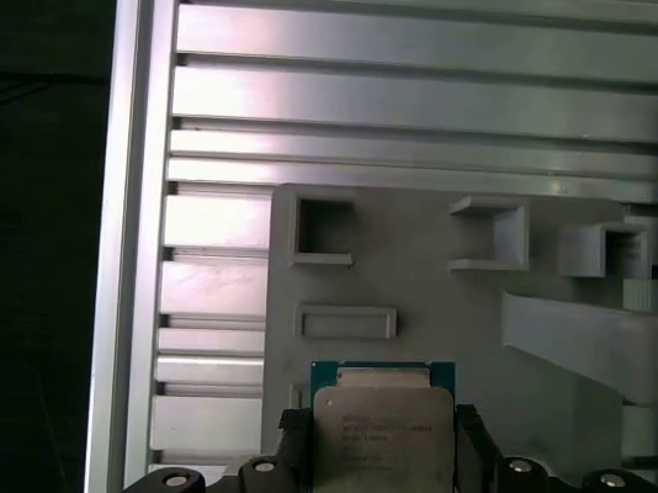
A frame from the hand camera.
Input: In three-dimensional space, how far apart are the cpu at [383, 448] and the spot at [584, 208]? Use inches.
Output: 8.7
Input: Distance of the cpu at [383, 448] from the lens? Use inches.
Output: 5.8
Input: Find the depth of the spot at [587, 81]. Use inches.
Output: 12.0
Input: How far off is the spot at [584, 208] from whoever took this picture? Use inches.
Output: 11.6
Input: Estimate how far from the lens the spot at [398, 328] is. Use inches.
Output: 11.4
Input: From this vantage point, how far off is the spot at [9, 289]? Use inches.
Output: 45.0
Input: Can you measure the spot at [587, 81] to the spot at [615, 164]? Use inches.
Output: 2.2
